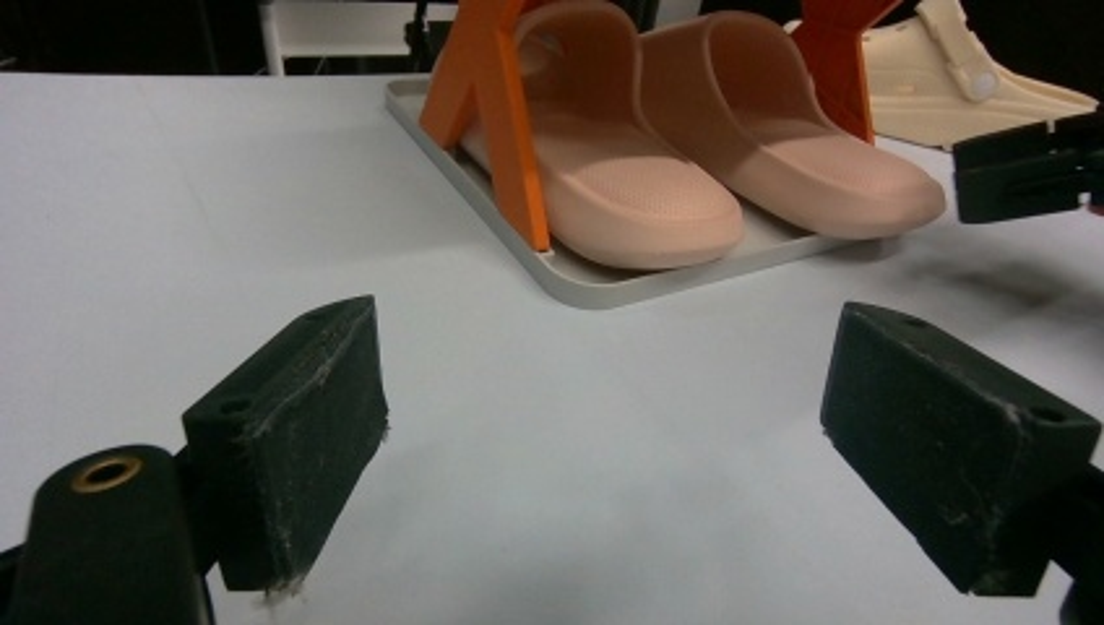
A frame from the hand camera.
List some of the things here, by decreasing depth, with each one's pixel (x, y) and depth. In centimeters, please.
- beige clog: [930, 82]; 44.9 cm
- pink slide sandal: [732, 92]; 34.1 cm
- pink slide sandal: [615, 194]; 23.3 cm

